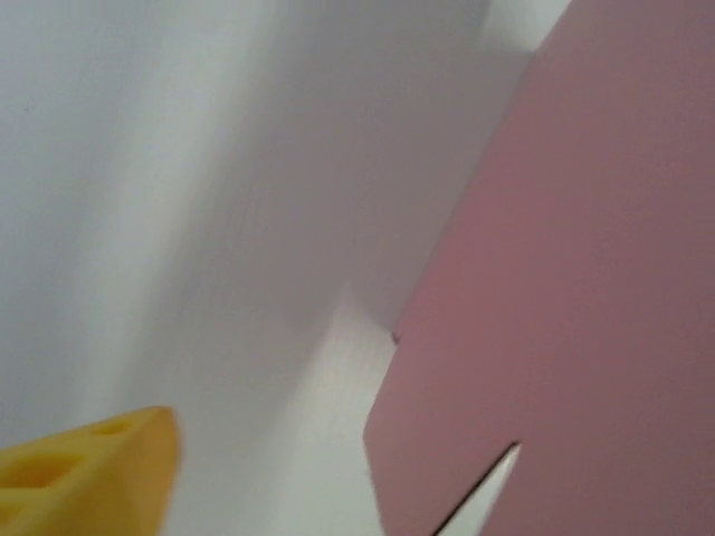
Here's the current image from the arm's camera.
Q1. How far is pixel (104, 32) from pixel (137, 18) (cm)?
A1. Around 1.8 centimetres.

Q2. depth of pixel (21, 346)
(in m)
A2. Around 0.204 metres.

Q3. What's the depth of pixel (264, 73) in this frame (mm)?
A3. Around 213 millimetres.

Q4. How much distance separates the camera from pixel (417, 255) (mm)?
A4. Around 210 millimetres.

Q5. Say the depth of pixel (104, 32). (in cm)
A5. Around 21.2 centimetres.

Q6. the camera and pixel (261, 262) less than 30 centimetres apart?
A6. Yes.

